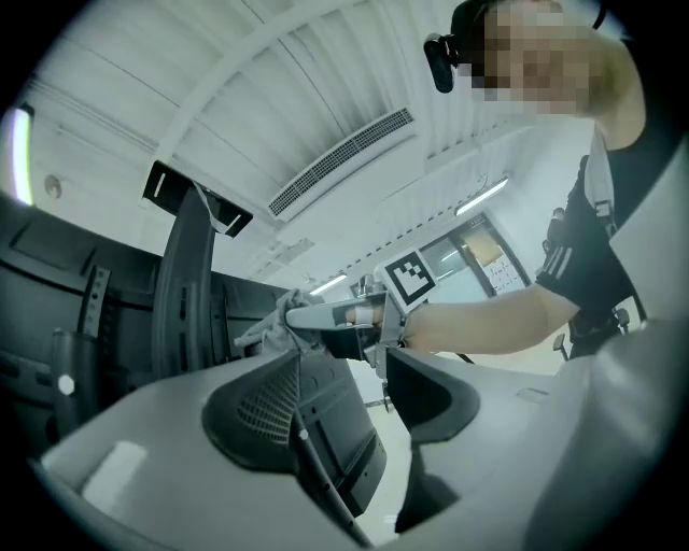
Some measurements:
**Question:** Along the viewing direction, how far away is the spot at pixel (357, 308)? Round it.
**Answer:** approximately 0.2 metres

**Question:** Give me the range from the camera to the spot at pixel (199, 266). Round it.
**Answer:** approximately 0.2 metres

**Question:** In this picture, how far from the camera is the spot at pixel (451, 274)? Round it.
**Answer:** approximately 3.1 metres

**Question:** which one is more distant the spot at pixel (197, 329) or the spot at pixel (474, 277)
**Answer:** the spot at pixel (474, 277)

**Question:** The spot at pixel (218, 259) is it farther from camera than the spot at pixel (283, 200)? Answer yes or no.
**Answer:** yes

